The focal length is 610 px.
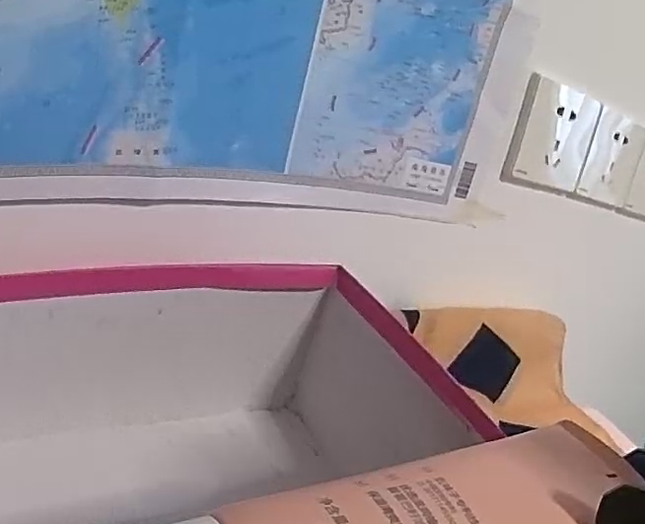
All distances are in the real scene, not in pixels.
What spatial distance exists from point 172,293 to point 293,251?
105 millimetres

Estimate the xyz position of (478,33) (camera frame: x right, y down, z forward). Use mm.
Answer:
(104, -158, 378)

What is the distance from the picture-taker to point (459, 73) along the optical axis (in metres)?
0.385

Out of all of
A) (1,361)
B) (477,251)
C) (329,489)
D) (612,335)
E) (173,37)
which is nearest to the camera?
(329,489)

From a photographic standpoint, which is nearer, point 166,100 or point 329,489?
point 329,489

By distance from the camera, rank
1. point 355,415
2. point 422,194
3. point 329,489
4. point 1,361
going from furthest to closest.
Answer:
point 422,194 → point 355,415 → point 1,361 → point 329,489

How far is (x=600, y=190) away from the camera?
0.500 m

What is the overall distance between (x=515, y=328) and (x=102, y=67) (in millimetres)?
372

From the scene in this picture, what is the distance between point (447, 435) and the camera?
268 mm

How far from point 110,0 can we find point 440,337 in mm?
315

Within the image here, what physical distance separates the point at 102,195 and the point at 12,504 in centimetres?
16.6

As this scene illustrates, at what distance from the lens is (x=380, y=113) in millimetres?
372

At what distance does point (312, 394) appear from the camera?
0.360m

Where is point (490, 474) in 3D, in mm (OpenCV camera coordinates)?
(47, 55, 154)

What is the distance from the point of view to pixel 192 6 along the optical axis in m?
0.289

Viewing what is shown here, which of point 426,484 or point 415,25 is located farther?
point 415,25

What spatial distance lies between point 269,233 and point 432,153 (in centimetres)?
12.5

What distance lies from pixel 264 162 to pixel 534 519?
0.841ft

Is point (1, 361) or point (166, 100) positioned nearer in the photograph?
point (1, 361)

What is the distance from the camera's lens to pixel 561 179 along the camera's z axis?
46.9cm

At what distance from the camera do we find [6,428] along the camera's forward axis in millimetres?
281

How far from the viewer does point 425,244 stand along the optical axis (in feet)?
1.433

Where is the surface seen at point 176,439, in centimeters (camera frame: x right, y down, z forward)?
(-8.3, 9.9, 32.7)
